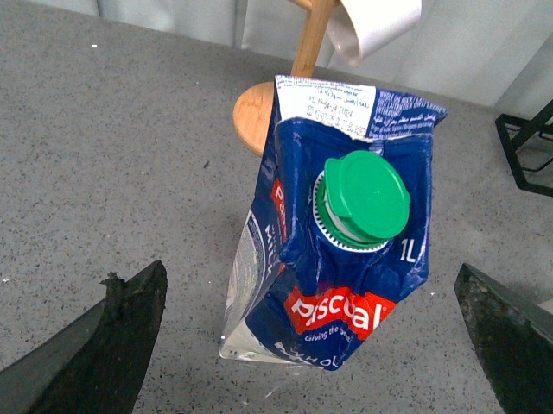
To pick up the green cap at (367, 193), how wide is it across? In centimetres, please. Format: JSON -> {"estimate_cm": 3.1}
